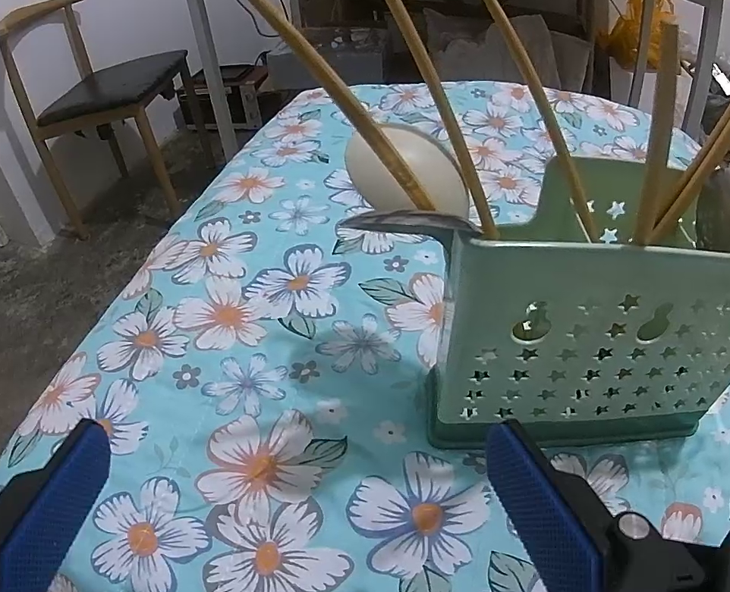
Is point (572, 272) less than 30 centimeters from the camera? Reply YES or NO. YES
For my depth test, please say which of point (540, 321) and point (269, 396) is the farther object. Point (269, 396)
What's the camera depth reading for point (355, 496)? 22.2 centimeters
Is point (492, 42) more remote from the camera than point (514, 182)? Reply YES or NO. YES
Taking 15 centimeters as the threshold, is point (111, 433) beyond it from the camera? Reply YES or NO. YES
